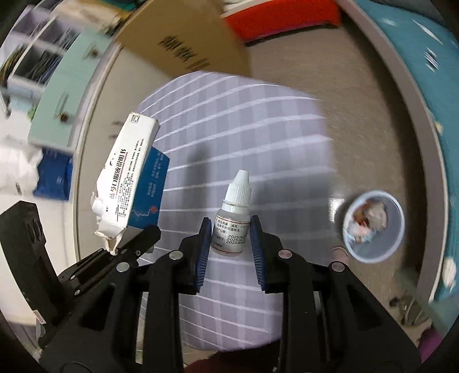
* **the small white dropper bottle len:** 6.1 cm.
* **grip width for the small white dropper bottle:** 2.2 cm.
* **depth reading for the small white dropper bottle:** 11.4 cm.
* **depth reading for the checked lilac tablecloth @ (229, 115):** 23.2 cm.
